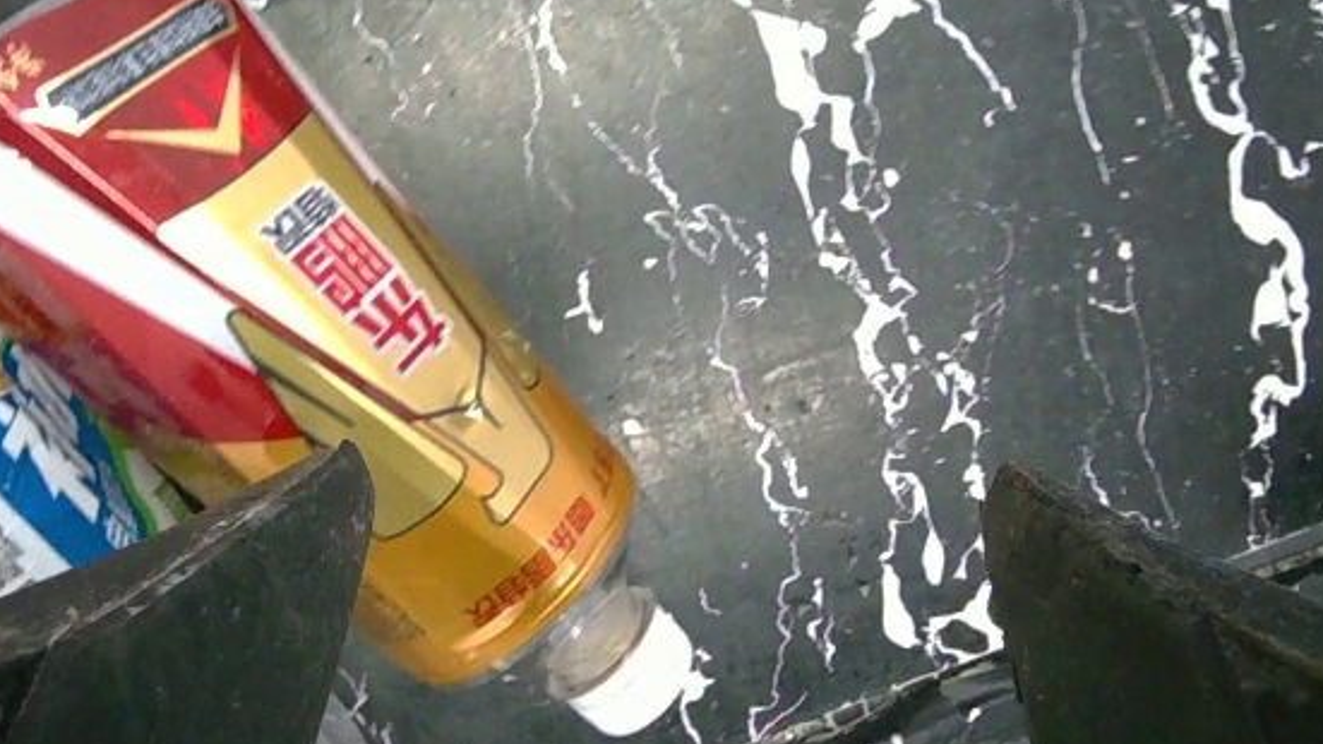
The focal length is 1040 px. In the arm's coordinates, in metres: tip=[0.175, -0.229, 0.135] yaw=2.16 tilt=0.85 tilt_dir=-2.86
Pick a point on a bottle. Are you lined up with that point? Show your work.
Bottle: at (121, 176)
Spot straight below the gripper: (572, 416)
Gap right in the picture ~ -0.078 m
Gap up in the picture ~ 0.045 m
Picture right, in the arm's axes = (cos(yaw), sin(yaw)) = (cos(2.16), sin(2.16)) = (-0.556, 0.831)
Picture up, in the arm's axes = (-sin(yaw), cos(yaw)) = (-0.831, -0.556)
Move = gap right * picture right + gap up * picture up = -0.078 * (-0.556, 0.831) + 0.045 * (-0.831, -0.556) = (0.006, -0.090) m
Goal = tip + move = (0.175, -0.229) + (0.006, -0.090) = (0.181, -0.319) m
Length of the move = sqrt(0.006**2 + (-0.090)**2) = 0.090 m
Lined up (within 0.02 m)? 0.090 >= 0.02, so no
